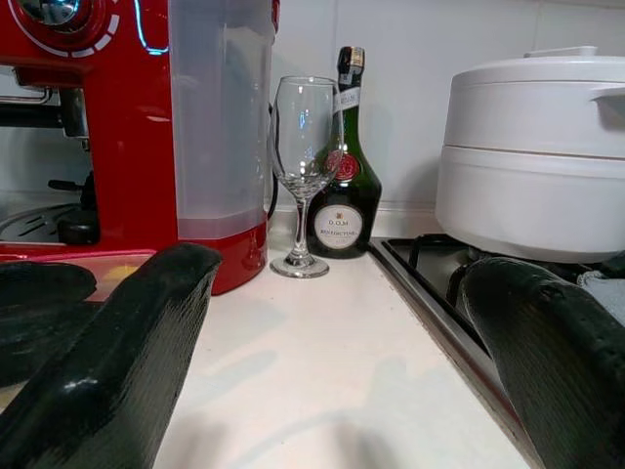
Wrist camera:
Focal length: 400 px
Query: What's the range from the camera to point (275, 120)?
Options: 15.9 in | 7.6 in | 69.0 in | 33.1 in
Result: 15.9 in
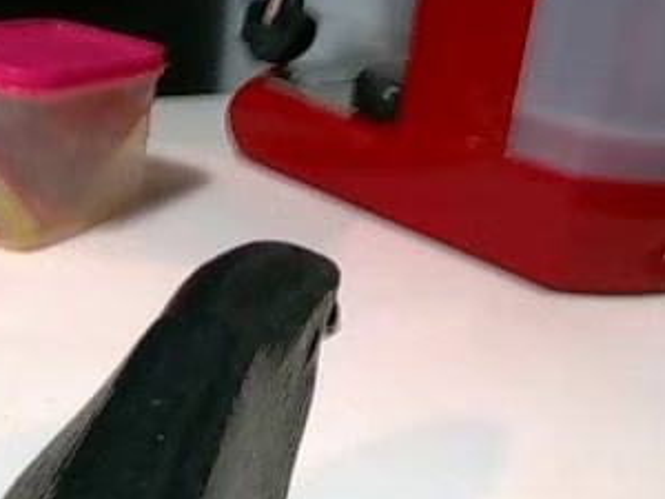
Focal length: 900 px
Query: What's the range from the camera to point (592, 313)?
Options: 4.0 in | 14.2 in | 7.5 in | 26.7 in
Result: 14.2 in
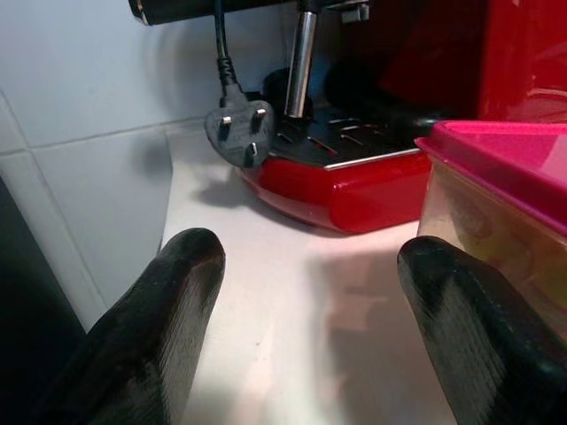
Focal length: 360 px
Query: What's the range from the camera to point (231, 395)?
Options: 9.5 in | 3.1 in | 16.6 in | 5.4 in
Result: 5.4 in
